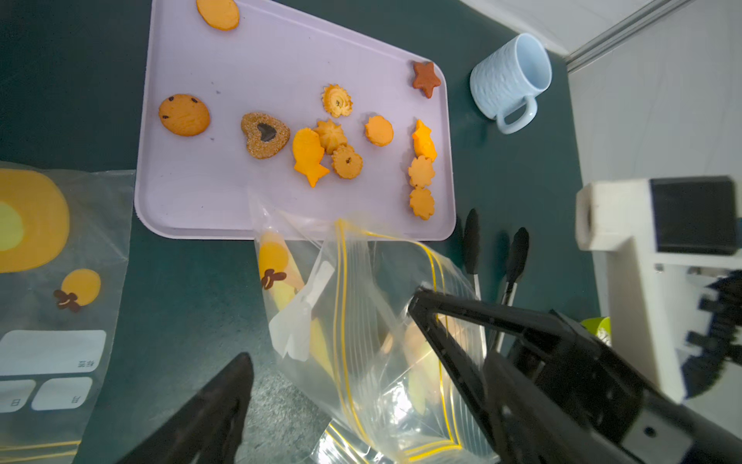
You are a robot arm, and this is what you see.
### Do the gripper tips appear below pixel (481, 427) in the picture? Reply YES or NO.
NO.

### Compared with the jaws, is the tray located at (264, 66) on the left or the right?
The tray located at (264, 66)? left.

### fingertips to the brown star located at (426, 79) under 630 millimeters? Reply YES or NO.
YES.

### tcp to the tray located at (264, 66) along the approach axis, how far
Close to 290 millimeters.

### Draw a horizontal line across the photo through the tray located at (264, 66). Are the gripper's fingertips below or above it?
The gripper's fingertips appear below the tray located at (264, 66) in the photo.

